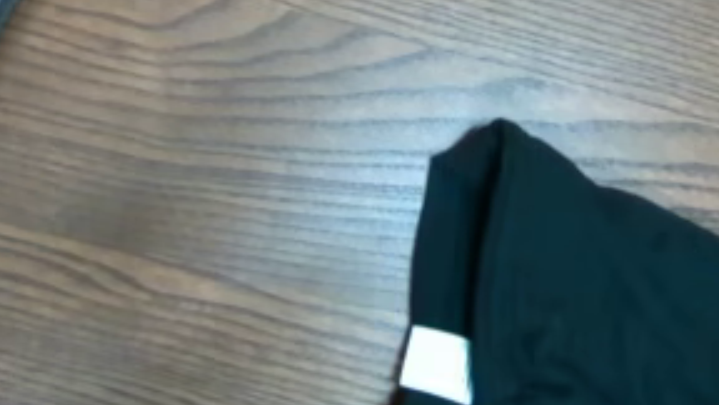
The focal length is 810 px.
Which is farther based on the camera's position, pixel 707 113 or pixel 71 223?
pixel 707 113

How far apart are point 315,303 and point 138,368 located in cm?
7.8

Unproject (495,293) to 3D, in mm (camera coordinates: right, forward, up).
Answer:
(60, 361, -40)

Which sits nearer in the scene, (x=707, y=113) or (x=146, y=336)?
(x=146, y=336)

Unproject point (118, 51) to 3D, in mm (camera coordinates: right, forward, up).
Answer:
(-104, 351, 66)

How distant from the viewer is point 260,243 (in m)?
0.35

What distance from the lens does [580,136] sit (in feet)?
1.21

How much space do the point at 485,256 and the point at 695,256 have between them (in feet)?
0.31

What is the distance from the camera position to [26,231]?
34.4cm

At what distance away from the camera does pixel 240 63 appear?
356 mm

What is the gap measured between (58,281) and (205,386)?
7.6 centimetres

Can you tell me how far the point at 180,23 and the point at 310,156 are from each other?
0.267 ft

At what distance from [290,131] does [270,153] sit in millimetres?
13

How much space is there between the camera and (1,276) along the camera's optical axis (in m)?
0.34

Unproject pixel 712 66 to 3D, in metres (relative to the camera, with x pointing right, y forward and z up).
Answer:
(0.168, 0.378, 0.065)

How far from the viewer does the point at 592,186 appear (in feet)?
1.19

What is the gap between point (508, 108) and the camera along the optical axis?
0.37 metres

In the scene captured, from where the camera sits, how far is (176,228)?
1.149 feet

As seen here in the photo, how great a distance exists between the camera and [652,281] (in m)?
0.37

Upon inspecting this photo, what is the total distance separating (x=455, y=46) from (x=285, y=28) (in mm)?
77

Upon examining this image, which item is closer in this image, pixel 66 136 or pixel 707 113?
pixel 66 136
